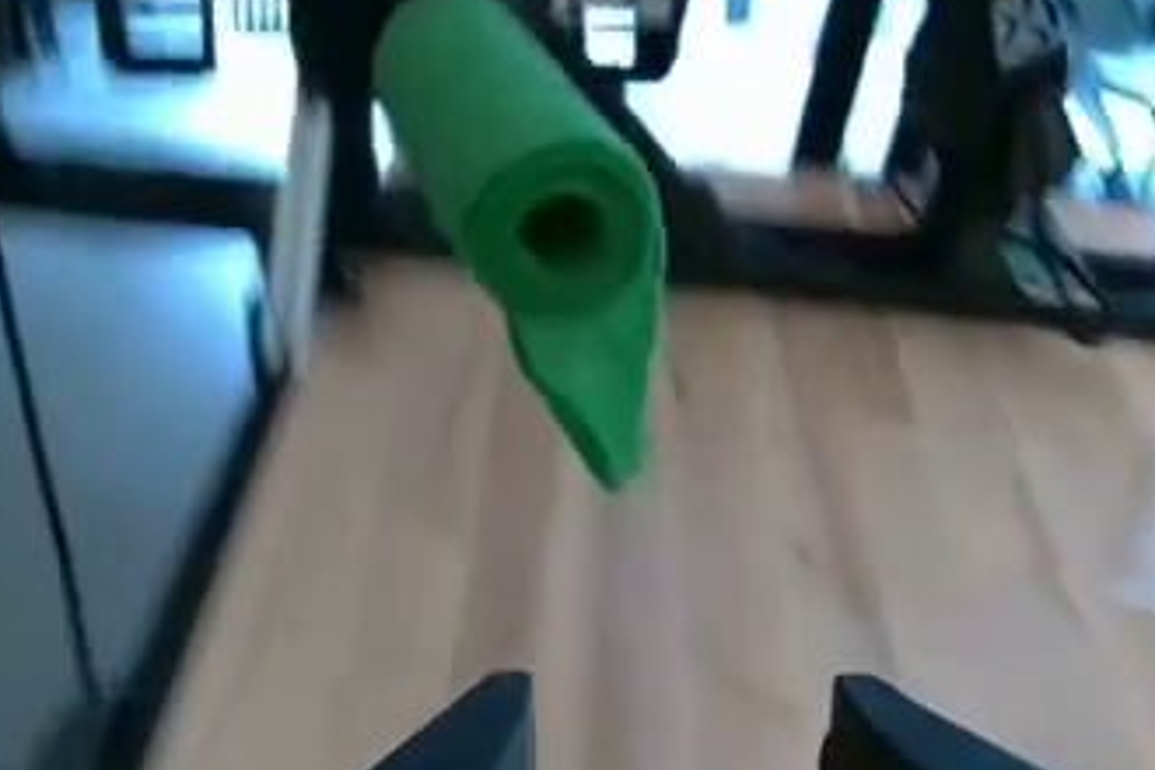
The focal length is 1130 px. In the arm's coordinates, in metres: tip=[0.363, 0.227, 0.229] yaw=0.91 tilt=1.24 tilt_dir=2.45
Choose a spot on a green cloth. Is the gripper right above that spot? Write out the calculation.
Green cloth: at (537, 187)
Going straight down, the gripper lands: below the picture
Offset right in the picture ≈ -0.018 m
Offset up in the picture ≈ 0.131 m
Picture right, in the arm's axes = (cos(yaw), sin(yaw)) = (cos(0.91), sin(0.91)) = (0.614, 0.790)
Picture up, in the arm's axes = (-sin(yaw), cos(yaw)) = (-0.790, 0.614)
Move = offset right · picture right + offset up · picture up = -0.018 · (0.614, 0.790) + 0.131 · (-0.790, 0.614) = (-0.115, 0.066) m
Target = tip + move = (0.363, 0.227) + (-0.115, 0.066) = (0.248, 0.293) m
Distance to move = √((-0.115)² + 0.066²) = 0.133 m
Lined up (within 0.02 m)? 0.133 ≥ 0.02, so no
